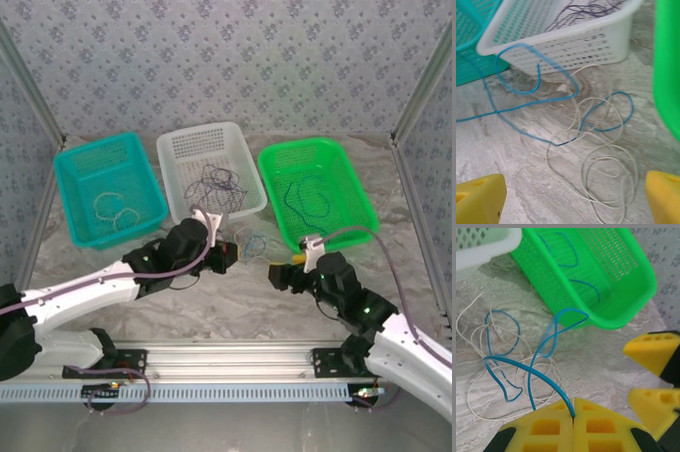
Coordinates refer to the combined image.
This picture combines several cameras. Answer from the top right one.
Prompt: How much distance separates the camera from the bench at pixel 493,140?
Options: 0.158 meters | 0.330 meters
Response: 0.330 meters

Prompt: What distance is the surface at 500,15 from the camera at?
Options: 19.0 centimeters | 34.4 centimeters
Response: 34.4 centimeters

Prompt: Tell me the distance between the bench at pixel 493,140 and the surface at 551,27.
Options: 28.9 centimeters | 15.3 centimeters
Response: 28.9 centimeters

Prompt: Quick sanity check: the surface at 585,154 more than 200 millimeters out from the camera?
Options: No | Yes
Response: Yes

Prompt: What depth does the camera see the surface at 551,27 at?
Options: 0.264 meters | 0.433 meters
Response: 0.433 meters

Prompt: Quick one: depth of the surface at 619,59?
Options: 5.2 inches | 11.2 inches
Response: 11.2 inches

